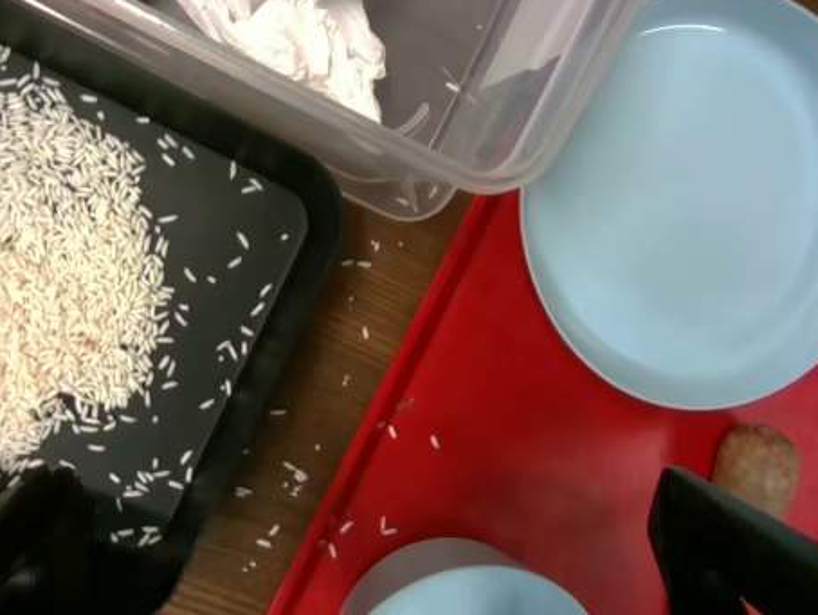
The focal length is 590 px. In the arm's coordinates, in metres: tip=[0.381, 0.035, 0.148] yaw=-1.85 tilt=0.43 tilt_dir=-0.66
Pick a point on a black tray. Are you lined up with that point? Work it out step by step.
Black tray: pixel (309, 289)
Going straight down, the gripper lands at: (308, 350)
Gap right in the picture: about 0.000 m
Gap up in the picture: about 0.027 m
Picture right, in the arm's axes = (cos(yaw), sin(yaw)) = (cos(-1.85), sin(-1.85)) = (-0.276, -0.961)
Picture up, in the arm's axes = (-sin(yaw), cos(yaw)) = (0.961, -0.276)
Move = gap right * picture right + gap up * picture up = 0.000 * (-0.276, -0.961) + 0.027 * (0.961, -0.276) = (0.026, -0.007) m
Goal = tip + move = (0.381, 0.035) + (0.026, -0.007) = (0.407, 0.028) m
Distance to move = sqrt(0.026^2 + (-0.007)^2) = 0.027 m
Lined up (within 0.02 m)? 0.027 >= 0.02, so no
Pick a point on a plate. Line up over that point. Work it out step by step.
Plate: pixel (705, 183)
Going straight down, the gripper lands at: (308, 350)
Gap right in the picture: about 0.185 m
Gap up in the picture: about 0.076 m
Picture right, in the arm's axes = (cos(yaw), sin(yaw)) = (cos(-1.85), sin(-1.85)) = (-0.276, -0.961)
Picture up, in the arm's axes = (-sin(yaw), cos(yaw)) = (0.961, -0.276)
Move = gap right * picture right + gap up * picture up = 0.185 * (-0.276, -0.961) + 0.076 * (0.961, -0.276) = (0.022, -0.199) m
Goal = tip + move = (0.381, 0.035) + (0.022, -0.199) = (0.403, -0.164) m
Distance to move = sqrt(0.022^2 + (-0.199)^2) = 0.200 m
Already lined up (within 0.02 m)? 0.200 >= 0.02, so no
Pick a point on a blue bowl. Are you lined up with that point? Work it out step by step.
Blue bowl: pixel (463, 583)
Going straight down, the gripper lands at: (308, 350)
Gap right in the picture: about 0.057 m
Gap up in the picture: about -0.085 m
Picture right, in the arm's axes = (cos(yaw), sin(yaw)) = (cos(-1.85), sin(-1.85)) = (-0.276, -0.961)
Picture up, in the arm's axes = (-sin(yaw), cos(yaw)) = (0.961, -0.276)
Move = gap right * picture right + gap up * picture up = 0.057 * (-0.276, -0.961) + (-0.085) * (0.961, -0.276) = (-0.097, -0.031) m
Goal = tip + move = (0.381, 0.035) + (-0.097, -0.031) = (0.284, 0.004) m
Distance to move = sqrt((-0.097)^2 + (-0.031)^2) = 0.102 m
Lined up (within 0.02 m)? 0.102 >= 0.02, so no
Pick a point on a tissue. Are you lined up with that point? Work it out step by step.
Tissue: pixel (289, 31)
Going straight down, the gripper lands at: (308, 350)
Gap right in the picture: about -0.010 m
Gap up in the picture: about 0.124 m
Picture right, in the arm's axes = (cos(yaw), sin(yaw)) = (cos(-1.85), sin(-1.85)) = (-0.276, -0.961)
Picture up, in the arm's axes = (-sin(yaw), cos(yaw)) = (0.961, -0.276)
Move = gap right * picture right + gap up * picture up = -0.010 * (-0.276, -0.961) + 0.124 * (0.961, -0.276) = (0.122, -0.025) m
Goal = tip + move = (0.381, 0.035) + (0.122, -0.025) = (0.503, 0.010) m
Distance to move = sqrt(0.122^2 + (-0.025)^2) = 0.125 m
Lined up (within 0.02 m)? 0.125 >= 0.02, so no
